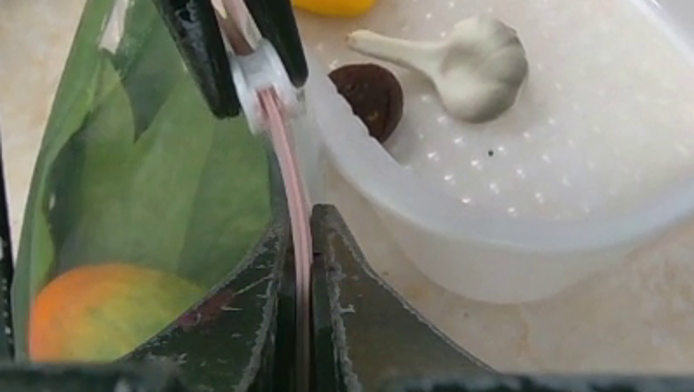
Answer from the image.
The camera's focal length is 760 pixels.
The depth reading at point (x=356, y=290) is 10.3cm.
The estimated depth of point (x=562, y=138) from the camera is 44.1cm.
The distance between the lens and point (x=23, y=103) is 48.5cm.
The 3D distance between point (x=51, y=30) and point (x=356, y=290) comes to 47.6cm.
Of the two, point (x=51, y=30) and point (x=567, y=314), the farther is point (x=51, y=30).
